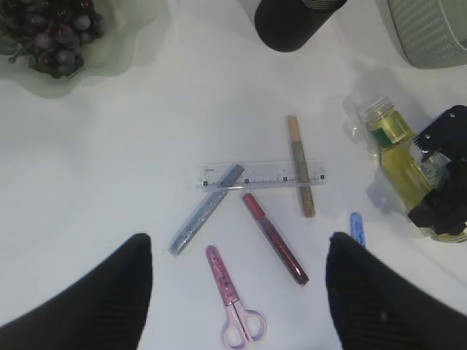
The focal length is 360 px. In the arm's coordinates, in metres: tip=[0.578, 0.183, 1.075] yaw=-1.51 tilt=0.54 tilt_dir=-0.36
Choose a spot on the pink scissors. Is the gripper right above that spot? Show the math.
Pink scissors: pixel (232, 295)
Spot straight below the gripper: (173, 221)
Offset right in the picture ~ 0.070 m
Offset up in the picture ~ -0.083 m
Picture right, in the arm's axes = (cos(yaw), sin(yaw)) = (cos(-1.51), sin(-1.51)) = (0.061, -0.998)
Picture up, in the arm's axes = (-sin(yaw), cos(yaw)) = (0.998, 0.061)
Move = offset right * picture right + offset up * picture up = 0.070 * (0.061, -0.998) + (-0.083) * (0.998, 0.061) = (-0.079, -0.075) m
New position = tip + move = (0.578, 0.183) + (-0.079, -0.075) = (0.499, 0.108) m
Length of the move = sqrt((-0.079)**2 + (-0.075)**2) = 0.109 m
Lined up (within 0.02 m)? 0.109 >= 0.02, so no
